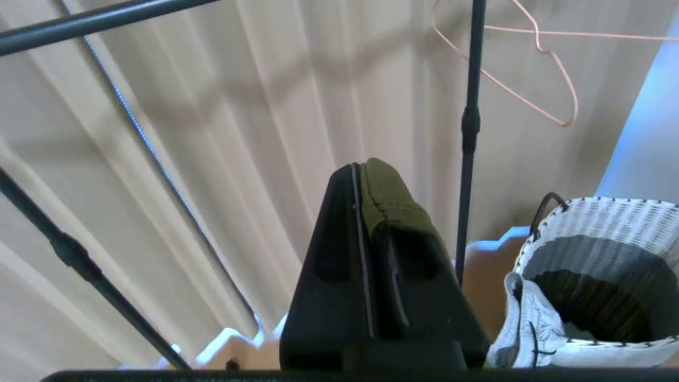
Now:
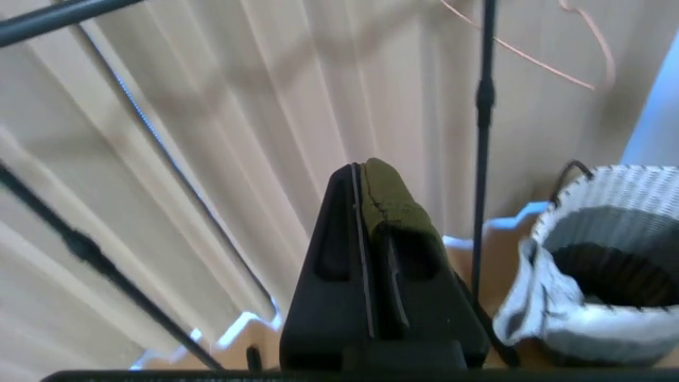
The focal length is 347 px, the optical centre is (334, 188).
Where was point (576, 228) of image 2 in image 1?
[552, 257]
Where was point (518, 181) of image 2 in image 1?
[499, 206]
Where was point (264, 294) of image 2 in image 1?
[247, 310]
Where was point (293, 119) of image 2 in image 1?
[285, 135]
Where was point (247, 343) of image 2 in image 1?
[227, 358]
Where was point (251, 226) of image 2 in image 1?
[237, 238]
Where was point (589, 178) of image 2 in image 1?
[564, 209]
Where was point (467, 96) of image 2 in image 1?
[453, 121]
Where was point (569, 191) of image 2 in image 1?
[546, 222]
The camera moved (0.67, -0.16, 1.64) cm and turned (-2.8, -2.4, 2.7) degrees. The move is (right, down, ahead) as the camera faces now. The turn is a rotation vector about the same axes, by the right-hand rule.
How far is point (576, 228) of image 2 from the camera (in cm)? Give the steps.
Match in image 1: (552, 257)
Lens distortion: small
Without the rotation = (552, 257) rotated by (2.8, 2.4, -2.7) degrees = (574, 230)
Disparity in x = 574 - 576 = -2 px, too small to triangulate
Estimated depth ~ 100.1 cm
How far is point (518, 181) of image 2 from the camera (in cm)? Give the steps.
Match in image 1: (499, 206)
Lens distortion: small
Without the rotation = (499, 206) rotated by (2.8, 2.4, -2.7) degrees = (517, 181)
Disparity in x = 517 - 518 = -1 px, too small to triangulate
Estimated depth ~ 119.3 cm
